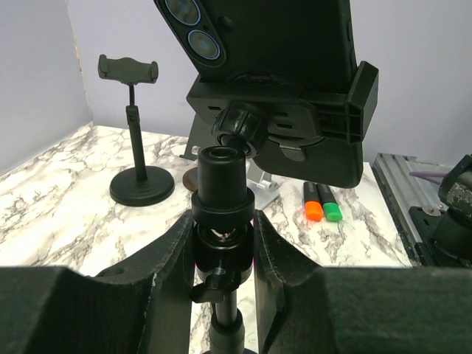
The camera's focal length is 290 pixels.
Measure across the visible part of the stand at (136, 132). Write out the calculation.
Real size: about 22.8 cm
Endpoints: (129, 58), (143, 205)
Size in pixels = sqrt((143 - 129)^2 + (205 - 58)^2) = 148 px
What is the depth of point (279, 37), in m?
0.10
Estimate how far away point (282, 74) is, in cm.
11.8
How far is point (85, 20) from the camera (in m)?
0.65
